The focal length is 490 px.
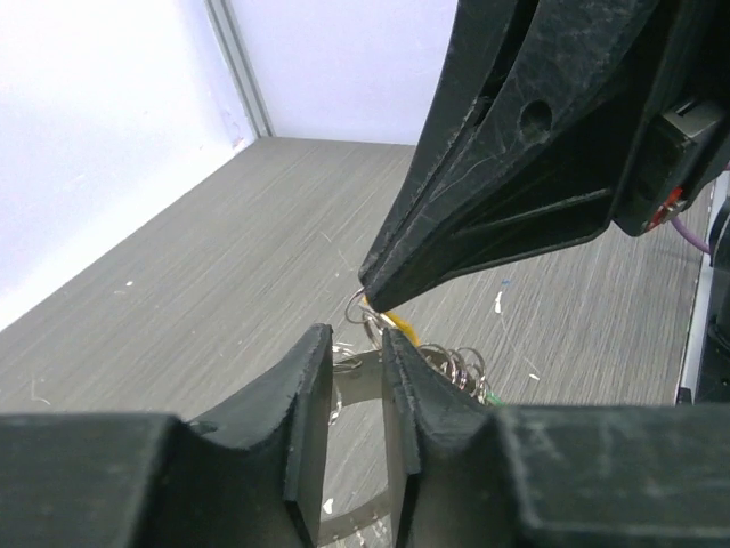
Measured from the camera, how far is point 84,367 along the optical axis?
51.8 cm

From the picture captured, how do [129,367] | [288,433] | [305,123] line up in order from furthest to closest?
1. [305,123]
2. [129,367]
3. [288,433]

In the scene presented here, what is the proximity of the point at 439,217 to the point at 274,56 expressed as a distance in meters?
0.780

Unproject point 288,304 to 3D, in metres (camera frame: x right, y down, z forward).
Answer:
(-0.082, 0.032, 0.524)

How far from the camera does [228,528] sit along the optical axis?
0.177 ft

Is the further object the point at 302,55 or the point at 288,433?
the point at 302,55

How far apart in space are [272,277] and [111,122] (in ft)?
1.199

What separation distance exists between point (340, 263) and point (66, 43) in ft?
1.528

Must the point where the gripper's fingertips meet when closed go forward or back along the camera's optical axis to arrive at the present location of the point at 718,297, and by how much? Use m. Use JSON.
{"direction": "forward", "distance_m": 0.252}

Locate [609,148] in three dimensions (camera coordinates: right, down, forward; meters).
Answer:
(0.063, -0.032, 0.127)

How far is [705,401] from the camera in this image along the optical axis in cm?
33.6

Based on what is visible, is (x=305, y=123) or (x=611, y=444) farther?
(x=305, y=123)

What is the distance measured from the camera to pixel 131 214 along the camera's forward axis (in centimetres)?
74.5

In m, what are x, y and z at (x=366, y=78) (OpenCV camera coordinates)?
(0.003, -0.296, 0.746)

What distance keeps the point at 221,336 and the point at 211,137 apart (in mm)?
466

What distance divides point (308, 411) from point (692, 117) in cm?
10.9

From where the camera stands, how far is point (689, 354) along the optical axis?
1.226ft

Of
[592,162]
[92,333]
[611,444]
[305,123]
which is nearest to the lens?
[611,444]

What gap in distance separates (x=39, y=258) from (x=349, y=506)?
560 mm

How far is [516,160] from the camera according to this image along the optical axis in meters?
0.114

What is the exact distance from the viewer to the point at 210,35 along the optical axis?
0.807m

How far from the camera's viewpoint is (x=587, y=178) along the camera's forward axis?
14.0 centimetres

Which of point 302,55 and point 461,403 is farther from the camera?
point 302,55

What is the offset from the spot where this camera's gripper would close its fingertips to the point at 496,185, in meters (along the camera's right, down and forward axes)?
(0.035, -0.041, -0.028)

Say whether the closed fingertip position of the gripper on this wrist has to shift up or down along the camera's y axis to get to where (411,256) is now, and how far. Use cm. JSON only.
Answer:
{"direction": "up", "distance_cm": 2.4}

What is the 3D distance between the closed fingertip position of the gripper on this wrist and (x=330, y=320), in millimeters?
345

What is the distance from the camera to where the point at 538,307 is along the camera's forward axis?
0.444m
